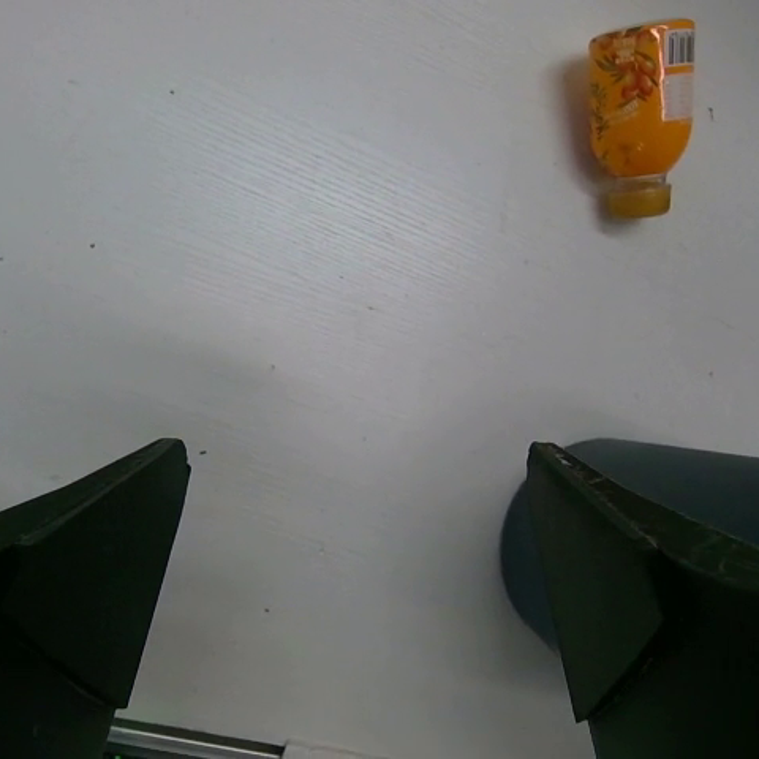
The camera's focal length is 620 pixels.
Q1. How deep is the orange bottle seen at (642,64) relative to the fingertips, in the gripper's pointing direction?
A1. 310 millimetres

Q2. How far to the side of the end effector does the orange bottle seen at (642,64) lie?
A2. 166 millimetres right

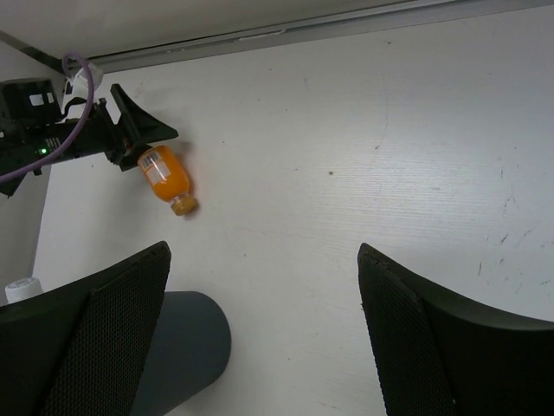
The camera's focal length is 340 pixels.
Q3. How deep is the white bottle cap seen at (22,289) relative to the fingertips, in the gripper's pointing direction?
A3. 74 millimetres

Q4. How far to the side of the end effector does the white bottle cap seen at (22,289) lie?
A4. 258 millimetres left

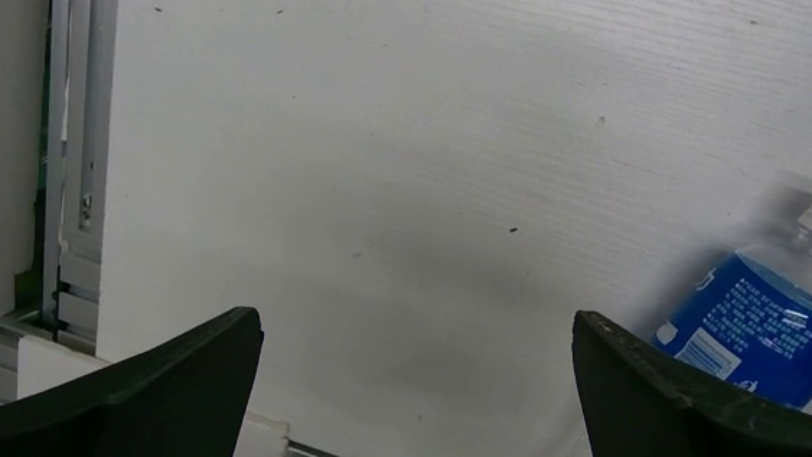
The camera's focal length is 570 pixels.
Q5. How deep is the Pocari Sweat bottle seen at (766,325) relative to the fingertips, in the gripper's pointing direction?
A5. 42 millimetres

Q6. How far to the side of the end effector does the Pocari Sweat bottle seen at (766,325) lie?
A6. 139 millimetres right

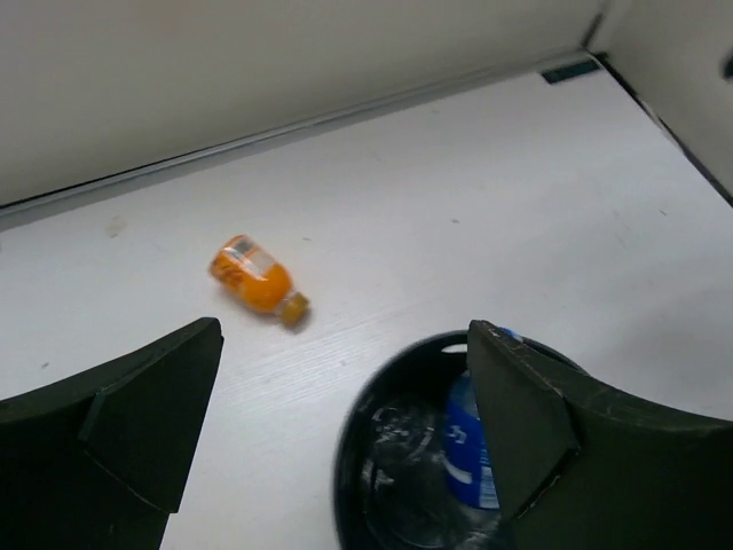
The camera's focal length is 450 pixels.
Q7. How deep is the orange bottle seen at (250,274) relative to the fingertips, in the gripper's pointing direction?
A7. 246 millimetres

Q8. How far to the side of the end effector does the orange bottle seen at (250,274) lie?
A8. 119 millimetres left

